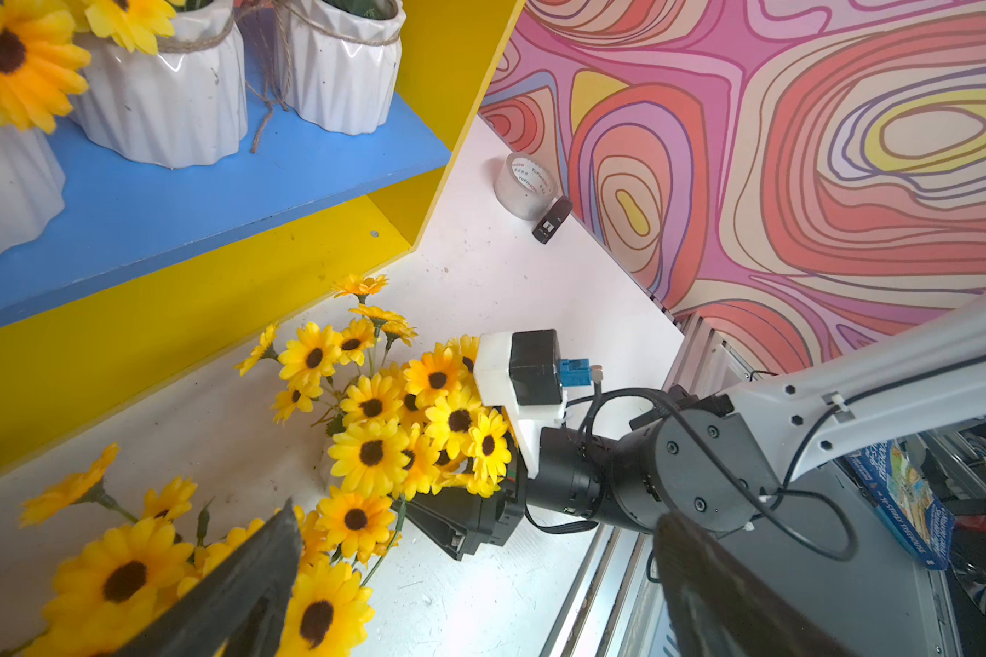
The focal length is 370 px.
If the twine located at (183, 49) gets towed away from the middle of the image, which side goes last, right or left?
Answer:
right
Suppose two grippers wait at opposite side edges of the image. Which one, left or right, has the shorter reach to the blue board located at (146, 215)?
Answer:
left
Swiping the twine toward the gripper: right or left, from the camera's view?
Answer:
right
